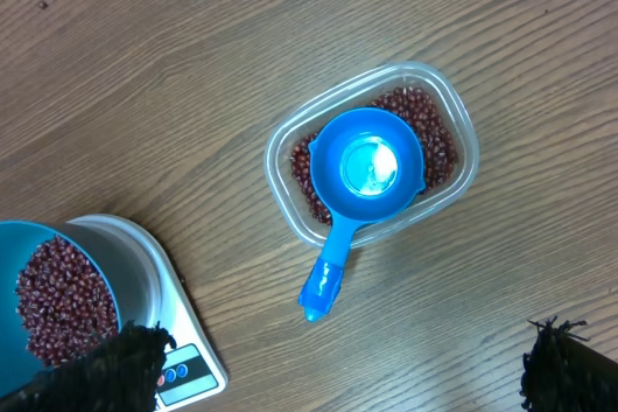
Operator: Report fingertip-to-white scale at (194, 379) range.
Robot: Roughly 14.3 in.
Operator: How far should you strafe to line up with the small blue scoop?
Robot: Right 0.4 in.
Operator: Would the hand remain short of the small blue scoop following a 20 in forward move along its axis?
Robot: No.
